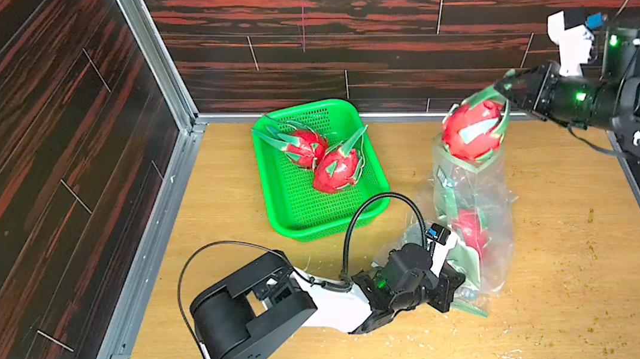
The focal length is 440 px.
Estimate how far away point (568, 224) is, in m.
1.009
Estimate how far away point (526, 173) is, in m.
1.114
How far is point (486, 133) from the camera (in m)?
0.696
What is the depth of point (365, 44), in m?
1.062
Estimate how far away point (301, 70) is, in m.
1.135
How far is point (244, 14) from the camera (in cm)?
99.9
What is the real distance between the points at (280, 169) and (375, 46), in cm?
39.0
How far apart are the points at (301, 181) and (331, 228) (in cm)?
22.9
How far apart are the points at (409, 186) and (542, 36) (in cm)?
48.4
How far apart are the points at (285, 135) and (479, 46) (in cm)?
52.2
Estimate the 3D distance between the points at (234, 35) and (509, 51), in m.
0.669
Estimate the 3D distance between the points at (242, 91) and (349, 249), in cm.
59.5
